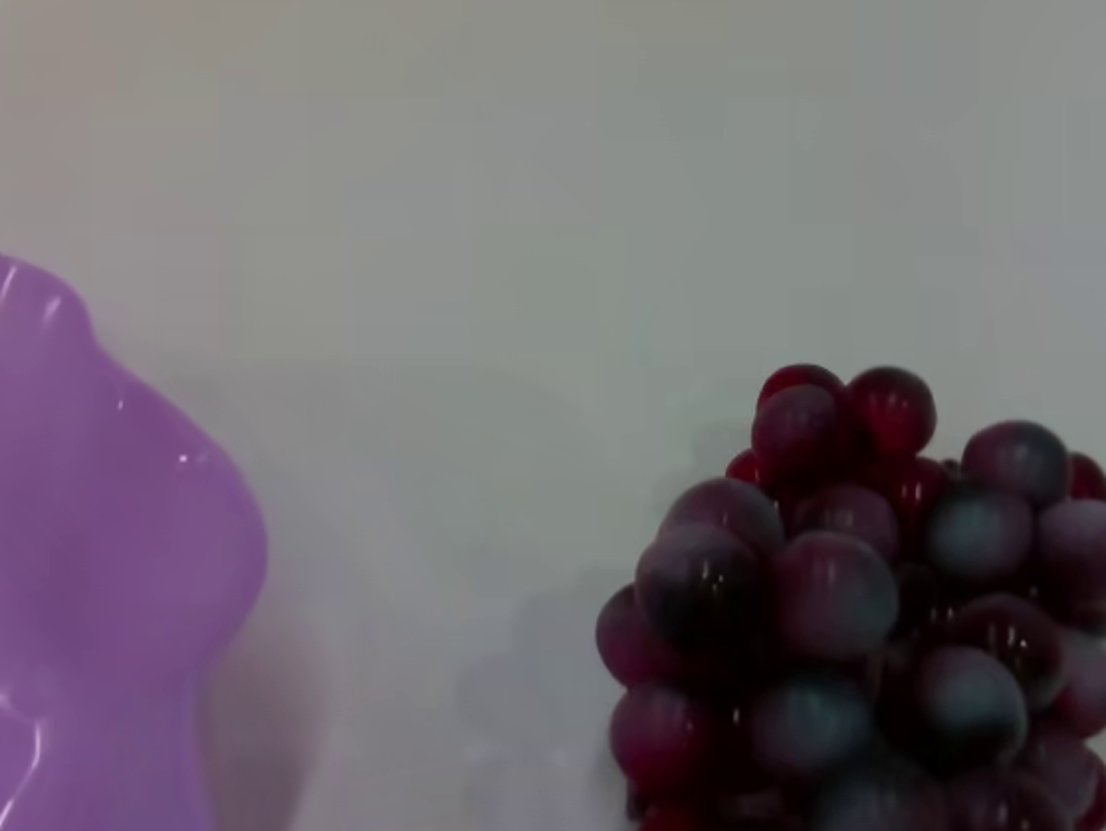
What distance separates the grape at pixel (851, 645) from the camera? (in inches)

about 7.0 inches

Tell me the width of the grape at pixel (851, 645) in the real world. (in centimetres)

about 1.8 centimetres

